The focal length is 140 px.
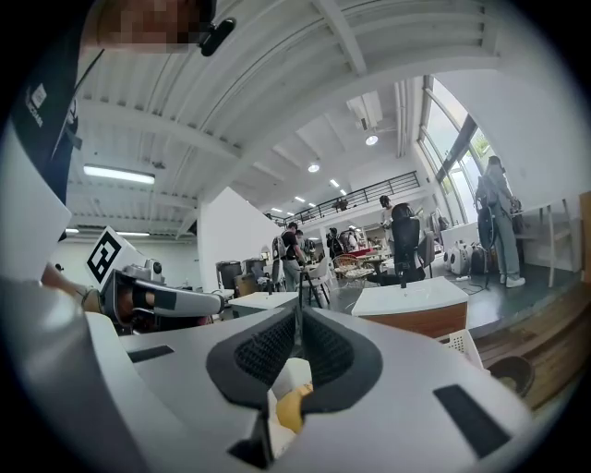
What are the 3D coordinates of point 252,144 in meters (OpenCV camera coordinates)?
(-0.714, -1.435, 1.854)

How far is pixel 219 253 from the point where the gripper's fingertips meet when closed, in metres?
3.718

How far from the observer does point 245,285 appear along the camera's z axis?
307.2 cm

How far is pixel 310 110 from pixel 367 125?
483.3cm

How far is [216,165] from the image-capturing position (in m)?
2.310

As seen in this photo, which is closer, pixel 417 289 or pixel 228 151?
pixel 417 289

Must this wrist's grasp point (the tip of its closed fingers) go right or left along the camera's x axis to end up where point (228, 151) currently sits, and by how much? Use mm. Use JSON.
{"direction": "left", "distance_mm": 1087}

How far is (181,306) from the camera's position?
0.369ft

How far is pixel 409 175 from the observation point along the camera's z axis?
567.7 centimetres

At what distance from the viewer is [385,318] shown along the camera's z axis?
24.73 inches

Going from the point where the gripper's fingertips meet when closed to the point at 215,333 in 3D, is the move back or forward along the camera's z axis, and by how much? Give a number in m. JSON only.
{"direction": "back", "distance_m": 0.045}

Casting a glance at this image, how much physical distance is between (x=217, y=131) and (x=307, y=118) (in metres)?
1.312

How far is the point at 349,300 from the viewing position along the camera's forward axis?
2.281m

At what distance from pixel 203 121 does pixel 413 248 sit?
305.8 cm

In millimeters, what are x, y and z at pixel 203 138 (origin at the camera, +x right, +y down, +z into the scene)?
(-1349, -1411, 1496)

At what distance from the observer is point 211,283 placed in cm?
281.4

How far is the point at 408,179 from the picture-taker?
5.730 meters

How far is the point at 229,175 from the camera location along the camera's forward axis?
230.2 cm

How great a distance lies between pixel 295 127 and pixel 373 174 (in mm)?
6823

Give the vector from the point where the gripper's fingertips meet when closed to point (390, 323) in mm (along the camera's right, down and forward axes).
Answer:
(505, 417, 505)

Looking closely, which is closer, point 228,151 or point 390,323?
point 390,323

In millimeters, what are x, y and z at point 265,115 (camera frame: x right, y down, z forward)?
(-470, -1711, 1563)

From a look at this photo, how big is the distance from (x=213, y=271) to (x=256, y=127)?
3.067m

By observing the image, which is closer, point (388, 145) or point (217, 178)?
point (217, 178)

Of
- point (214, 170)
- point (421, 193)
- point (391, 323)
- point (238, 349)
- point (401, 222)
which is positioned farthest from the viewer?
point (421, 193)

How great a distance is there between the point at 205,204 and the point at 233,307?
2821mm

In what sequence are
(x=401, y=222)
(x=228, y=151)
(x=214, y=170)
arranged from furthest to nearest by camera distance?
1. (x=214, y=170)
2. (x=228, y=151)
3. (x=401, y=222)
